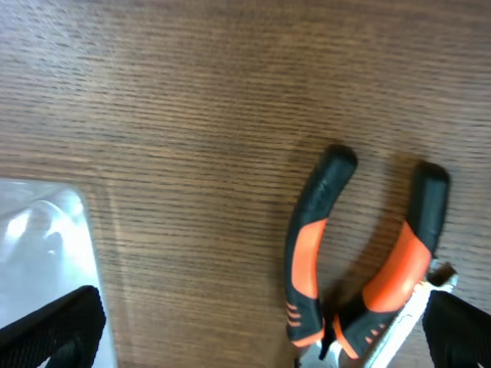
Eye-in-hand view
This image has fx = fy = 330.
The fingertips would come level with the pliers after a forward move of 0.036 metres.
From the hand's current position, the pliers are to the right.
